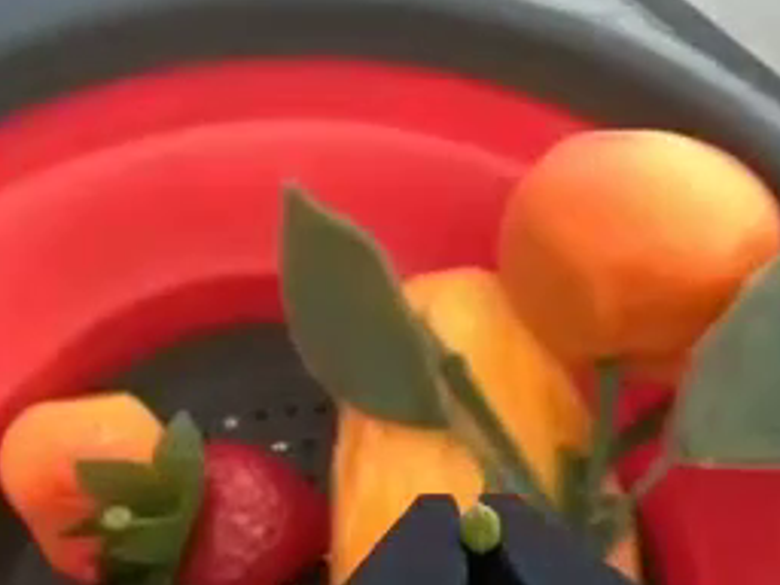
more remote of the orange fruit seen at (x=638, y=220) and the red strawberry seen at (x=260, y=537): the red strawberry
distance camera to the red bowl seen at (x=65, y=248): 18.2 centimeters
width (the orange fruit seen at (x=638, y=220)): 3.4 centimeters
